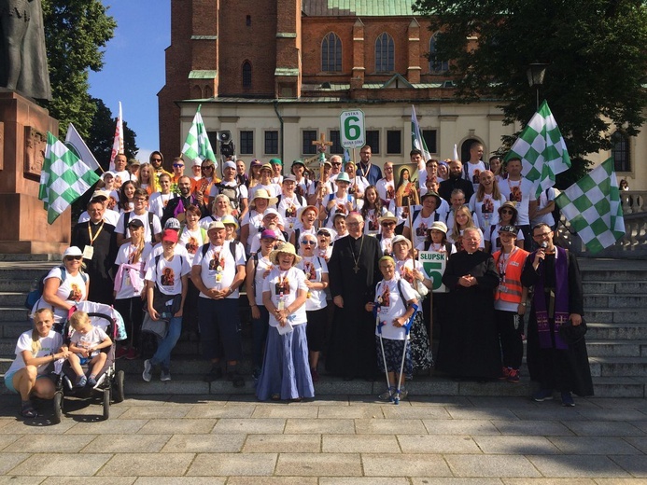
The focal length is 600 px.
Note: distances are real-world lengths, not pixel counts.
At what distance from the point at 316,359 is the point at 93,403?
258 centimetres

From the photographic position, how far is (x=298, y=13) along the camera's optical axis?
51.9 meters

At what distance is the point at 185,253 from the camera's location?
7.47 metres

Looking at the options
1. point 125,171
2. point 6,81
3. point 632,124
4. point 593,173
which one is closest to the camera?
point 593,173

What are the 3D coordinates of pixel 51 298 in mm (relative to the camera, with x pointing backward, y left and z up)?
(-6719, 3019, -628)

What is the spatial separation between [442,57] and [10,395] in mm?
23376

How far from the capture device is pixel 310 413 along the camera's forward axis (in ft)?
20.9

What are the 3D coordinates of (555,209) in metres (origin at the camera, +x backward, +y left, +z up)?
(-10.14, -3.90, 0.56)

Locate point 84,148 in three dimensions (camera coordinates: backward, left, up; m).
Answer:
(-10.46, 4.14, 1.62)

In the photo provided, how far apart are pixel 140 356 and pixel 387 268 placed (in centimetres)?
332

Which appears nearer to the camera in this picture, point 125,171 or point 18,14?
point 125,171

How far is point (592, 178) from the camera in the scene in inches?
341

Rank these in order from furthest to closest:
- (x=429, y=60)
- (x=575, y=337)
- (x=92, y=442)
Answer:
(x=429, y=60)
(x=575, y=337)
(x=92, y=442)

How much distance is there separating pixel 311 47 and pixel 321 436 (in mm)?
53128

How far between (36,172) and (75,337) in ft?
23.7

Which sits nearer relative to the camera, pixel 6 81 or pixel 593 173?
pixel 593 173

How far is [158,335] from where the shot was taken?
7199 millimetres

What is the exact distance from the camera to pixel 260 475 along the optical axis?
4.65 metres

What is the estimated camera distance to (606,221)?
8562 mm

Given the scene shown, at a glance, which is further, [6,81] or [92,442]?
[6,81]

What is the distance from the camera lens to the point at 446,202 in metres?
8.75

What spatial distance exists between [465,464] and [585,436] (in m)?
1.50

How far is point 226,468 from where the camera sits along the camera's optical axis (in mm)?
4785
